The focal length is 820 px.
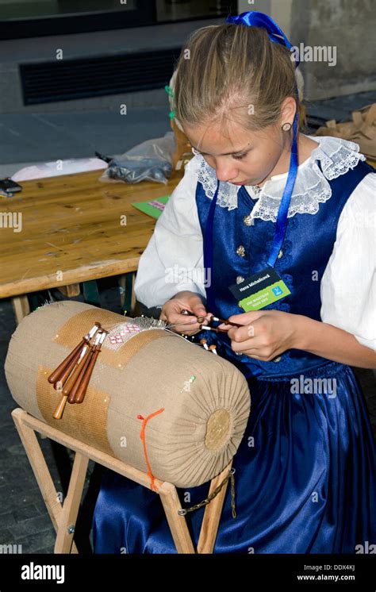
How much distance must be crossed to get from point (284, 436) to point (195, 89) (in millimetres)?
837

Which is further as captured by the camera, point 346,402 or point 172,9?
point 172,9

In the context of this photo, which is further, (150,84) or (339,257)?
(150,84)

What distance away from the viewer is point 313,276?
191 centimetres

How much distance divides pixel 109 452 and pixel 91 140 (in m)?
5.40

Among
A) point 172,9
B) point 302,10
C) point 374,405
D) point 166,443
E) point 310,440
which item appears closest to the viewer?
point 166,443

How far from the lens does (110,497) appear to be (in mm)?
1999

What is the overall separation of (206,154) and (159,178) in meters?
1.63

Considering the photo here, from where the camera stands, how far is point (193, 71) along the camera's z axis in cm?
168

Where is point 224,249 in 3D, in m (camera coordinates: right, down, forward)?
(0.09, -0.11, 2.00)

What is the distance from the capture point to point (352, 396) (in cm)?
201

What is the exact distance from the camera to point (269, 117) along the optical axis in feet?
5.59

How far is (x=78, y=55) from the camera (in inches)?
303

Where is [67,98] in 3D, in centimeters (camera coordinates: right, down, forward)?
(-114, -188, 779)

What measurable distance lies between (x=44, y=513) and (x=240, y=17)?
189cm

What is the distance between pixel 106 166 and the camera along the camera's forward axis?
3.52 m

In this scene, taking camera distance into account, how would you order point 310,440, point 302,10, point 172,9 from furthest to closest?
point 172,9
point 302,10
point 310,440

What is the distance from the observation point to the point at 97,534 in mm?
2033

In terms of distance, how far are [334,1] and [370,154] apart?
4292 millimetres

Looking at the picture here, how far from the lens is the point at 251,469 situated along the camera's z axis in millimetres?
1938

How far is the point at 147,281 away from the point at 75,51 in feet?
20.0

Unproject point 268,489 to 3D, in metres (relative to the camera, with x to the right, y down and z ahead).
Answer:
(0.19, 0.45, 1.91)

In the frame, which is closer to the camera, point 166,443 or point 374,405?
point 166,443
